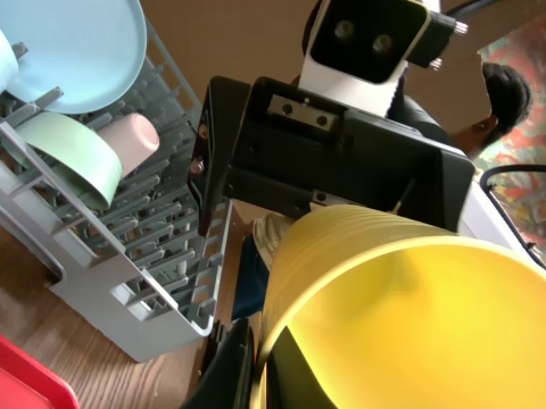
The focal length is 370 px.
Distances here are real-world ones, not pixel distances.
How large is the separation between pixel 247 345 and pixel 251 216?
0.924 meters

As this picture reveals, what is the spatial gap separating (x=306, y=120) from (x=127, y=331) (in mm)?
363

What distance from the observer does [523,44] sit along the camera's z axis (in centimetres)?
207.2

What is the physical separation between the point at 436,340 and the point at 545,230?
112.75 inches

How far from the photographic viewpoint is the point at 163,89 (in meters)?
0.725

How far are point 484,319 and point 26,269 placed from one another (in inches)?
16.60

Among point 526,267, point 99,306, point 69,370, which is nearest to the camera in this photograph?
point 526,267

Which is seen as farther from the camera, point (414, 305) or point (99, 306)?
point (99, 306)

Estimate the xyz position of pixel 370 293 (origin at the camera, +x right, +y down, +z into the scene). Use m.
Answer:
(0.036, 0.034, 0.139)

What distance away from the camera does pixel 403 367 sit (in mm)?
121

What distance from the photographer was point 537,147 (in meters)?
2.189

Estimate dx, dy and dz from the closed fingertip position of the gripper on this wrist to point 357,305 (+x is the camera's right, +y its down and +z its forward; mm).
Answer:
(35, 4, 45)

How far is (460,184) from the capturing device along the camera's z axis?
17.4cm

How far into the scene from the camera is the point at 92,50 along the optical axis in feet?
1.401

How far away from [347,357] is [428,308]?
1.28 inches

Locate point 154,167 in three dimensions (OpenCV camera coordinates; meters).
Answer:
(-0.176, -0.054, 0.540)

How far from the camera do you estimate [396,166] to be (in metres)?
0.196

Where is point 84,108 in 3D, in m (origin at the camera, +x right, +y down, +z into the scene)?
(-0.225, -0.115, 0.432)

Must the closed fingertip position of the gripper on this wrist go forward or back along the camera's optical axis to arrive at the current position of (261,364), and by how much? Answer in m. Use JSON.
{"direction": "back", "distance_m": 0.020}

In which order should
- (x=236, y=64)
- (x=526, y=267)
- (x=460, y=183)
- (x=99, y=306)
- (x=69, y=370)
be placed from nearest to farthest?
(x=526, y=267)
(x=460, y=183)
(x=69, y=370)
(x=99, y=306)
(x=236, y=64)

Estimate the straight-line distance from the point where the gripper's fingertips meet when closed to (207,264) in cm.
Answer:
48.5

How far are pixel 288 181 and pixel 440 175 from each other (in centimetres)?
7.7

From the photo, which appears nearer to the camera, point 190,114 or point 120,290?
point 120,290

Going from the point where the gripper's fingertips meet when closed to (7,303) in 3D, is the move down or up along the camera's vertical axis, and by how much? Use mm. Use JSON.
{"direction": "down", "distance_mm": 62}

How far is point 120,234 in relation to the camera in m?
0.503

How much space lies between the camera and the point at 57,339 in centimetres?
37.9

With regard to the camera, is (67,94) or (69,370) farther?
(67,94)
